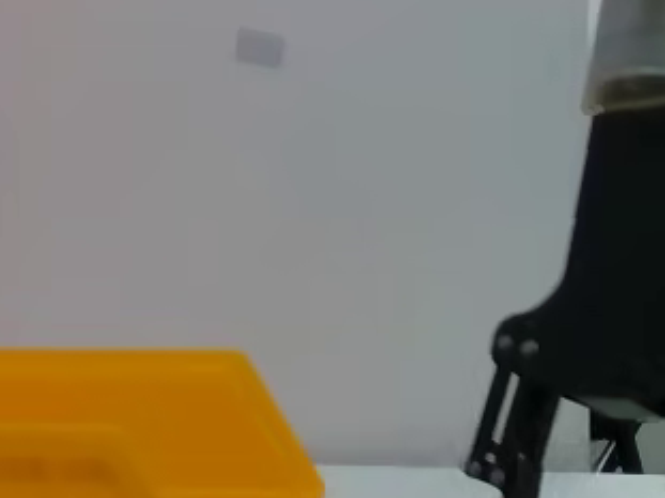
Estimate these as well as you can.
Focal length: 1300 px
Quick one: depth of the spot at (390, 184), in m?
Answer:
0.82
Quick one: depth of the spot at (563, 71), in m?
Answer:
0.79
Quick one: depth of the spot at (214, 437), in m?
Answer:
0.56
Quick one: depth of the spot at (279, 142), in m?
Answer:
0.84
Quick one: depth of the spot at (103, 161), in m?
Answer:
0.86
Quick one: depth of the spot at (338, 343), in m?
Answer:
0.84
